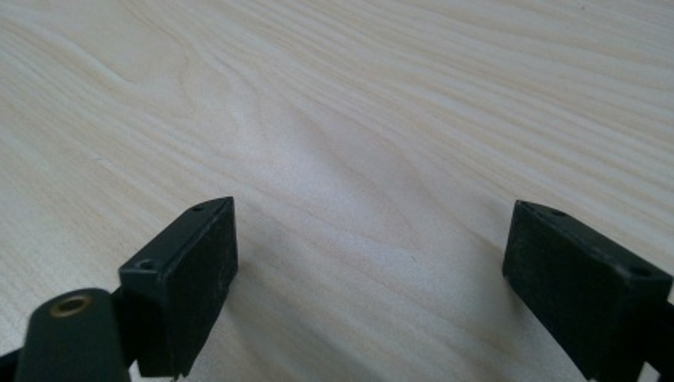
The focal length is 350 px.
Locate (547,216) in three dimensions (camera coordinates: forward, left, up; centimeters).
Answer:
(7.6, -4.6, -0.6)

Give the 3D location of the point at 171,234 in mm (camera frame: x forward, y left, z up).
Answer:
(68, 32, -8)

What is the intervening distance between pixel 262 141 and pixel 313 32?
6.3cm

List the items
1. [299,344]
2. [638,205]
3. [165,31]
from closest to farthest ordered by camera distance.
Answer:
[299,344], [638,205], [165,31]

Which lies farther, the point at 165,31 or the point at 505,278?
the point at 165,31

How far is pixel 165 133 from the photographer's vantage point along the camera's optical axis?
0.417 ft

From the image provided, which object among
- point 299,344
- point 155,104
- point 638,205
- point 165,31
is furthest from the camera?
point 165,31

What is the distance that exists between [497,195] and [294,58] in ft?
0.32

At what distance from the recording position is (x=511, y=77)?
0.464 feet

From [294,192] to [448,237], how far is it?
51 mm

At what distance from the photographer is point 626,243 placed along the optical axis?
0.11 metres

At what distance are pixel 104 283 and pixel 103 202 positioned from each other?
0.03 meters

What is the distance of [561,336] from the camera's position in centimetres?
7.1

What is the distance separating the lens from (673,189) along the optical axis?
11.5 centimetres

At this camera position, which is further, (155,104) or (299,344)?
(155,104)

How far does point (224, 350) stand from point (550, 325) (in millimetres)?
79

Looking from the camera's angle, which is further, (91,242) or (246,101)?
(246,101)

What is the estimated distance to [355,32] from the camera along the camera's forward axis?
15.5cm

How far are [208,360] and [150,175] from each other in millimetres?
65

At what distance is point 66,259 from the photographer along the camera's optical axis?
104mm

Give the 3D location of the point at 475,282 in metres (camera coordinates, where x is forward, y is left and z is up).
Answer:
(0.101, -0.040, -0.026)

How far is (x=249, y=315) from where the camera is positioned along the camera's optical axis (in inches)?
3.78

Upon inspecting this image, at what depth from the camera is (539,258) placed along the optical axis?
77mm
